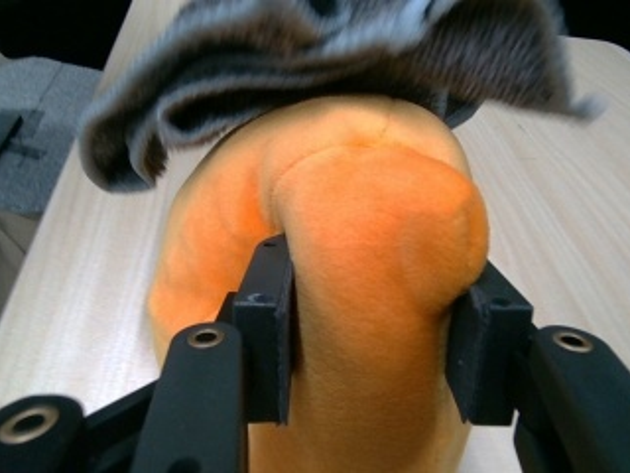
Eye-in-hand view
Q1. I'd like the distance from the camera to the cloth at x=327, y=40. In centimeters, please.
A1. 10.7 centimeters.

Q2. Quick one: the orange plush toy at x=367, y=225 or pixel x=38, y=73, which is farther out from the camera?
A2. Pixel x=38, y=73.

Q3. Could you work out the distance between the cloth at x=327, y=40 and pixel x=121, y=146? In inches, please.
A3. 3.3 inches.

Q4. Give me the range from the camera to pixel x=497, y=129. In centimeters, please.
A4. 36.0 centimeters.

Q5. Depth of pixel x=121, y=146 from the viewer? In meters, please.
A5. 0.149 meters.

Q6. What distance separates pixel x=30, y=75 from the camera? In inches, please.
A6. 58.7 inches.

